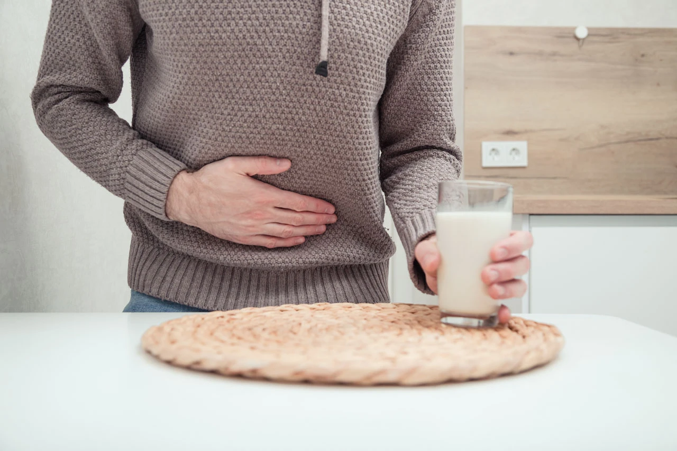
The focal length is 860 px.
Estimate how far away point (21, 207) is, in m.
1.293
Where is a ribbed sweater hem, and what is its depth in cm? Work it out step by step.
Pixel: (249, 281)
Edge pixels: (129, 275), (387, 289)
Size in pixels = √((387 − 129)² + (289 − 275)²) = 258 px
Real size ≈ 34.6 cm
Distance from the camera = focal length × real size / size in pixels = 860 × 34.6 / 258 = 115.3 cm
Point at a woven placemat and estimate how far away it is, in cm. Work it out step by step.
Pixel: (351, 344)
Edge pixels: (142, 340), (561, 347)
Size in pixels = √((561 − 142)² + (347 − 340)²) = 419 px
Real size ≈ 37.4 cm
Distance from the camera = focal length × real size / size in pixels = 860 × 37.4 / 419 = 76.8 cm
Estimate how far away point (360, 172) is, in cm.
111.5
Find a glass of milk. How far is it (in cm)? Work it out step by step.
Pixel: (469, 248)
Edge pixels: (462, 325), (476, 181)
Size in pixels = √((476 − 462)² + (325 − 181)²) = 145 px
Real size ≈ 14.1 cm
Distance from the camera = focal length × real size / size in pixels = 860 × 14.1 / 145 = 83.6 cm
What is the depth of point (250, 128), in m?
1.072
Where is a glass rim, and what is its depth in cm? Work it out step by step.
Pixel: (478, 183)
Edge pixels: (439, 182), (512, 185)
Size in pixels = √((512 − 439)² + (185 − 182)²) = 73 px
Real size ≈ 7.0 cm
Distance from the camera = focal length × real size / size in pixels = 860 × 7.0 / 73 = 82.5 cm
